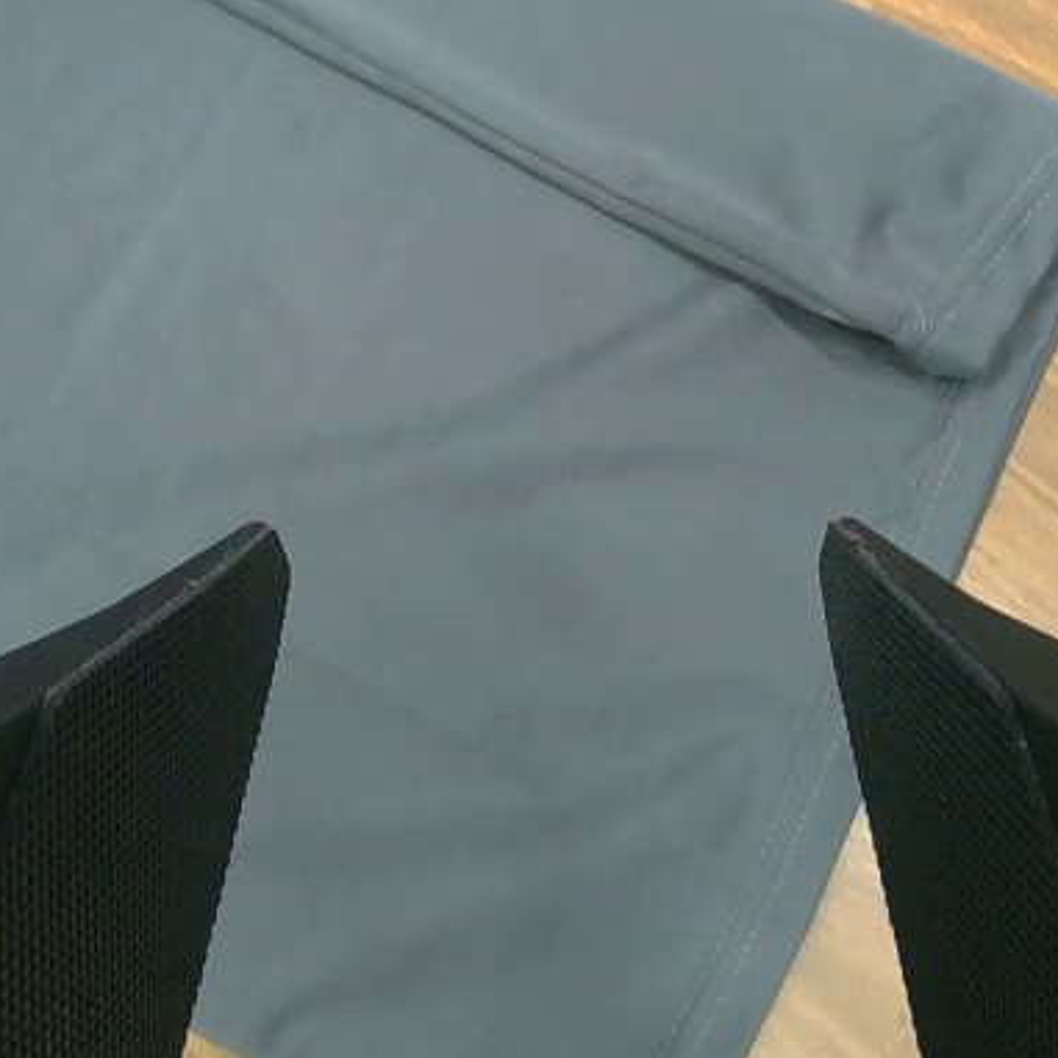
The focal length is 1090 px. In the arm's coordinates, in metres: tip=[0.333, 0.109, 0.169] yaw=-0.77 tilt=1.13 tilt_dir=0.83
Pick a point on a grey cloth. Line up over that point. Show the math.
Grey cloth: pixel (204, 162)
Spot straight below the gripper: (603, 620)
Offset right in the picture ≈ -0.122 m
Offset up in the picture ≈ 0.141 m
Picture right, in the arm's axes = (cos(yaw), sin(yaw)) = (cos(-0.77), sin(-0.77)) = (0.718, -0.696)
Picture up, in the arm's axes = (-sin(yaw), cos(yaw)) = (0.696, 0.718)
Move = offset right * picture right + offset up * picture up = -0.122 * (0.718, -0.696) + 0.141 * (0.696, 0.718) = (0.011, 0.186) m
New position = tip + move = (0.333, 0.109) + (0.011, 0.186) = (0.344, 0.295) m
Length of the move = sqrt(0.011^2 + 0.186^2) = 0.186 m
Lined up before the move (within 0.02 m)? 0.186 >= 0.02, so no
